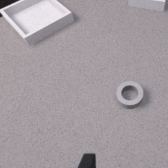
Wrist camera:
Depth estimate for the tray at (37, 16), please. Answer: About 19.8 in.
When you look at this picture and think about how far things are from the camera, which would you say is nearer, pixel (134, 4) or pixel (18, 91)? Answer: Pixel (18, 91).
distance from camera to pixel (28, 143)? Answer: About 12.7 in.
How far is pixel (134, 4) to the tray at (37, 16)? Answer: About 10.4 in.
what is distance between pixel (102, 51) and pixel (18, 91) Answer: About 7.6 in.
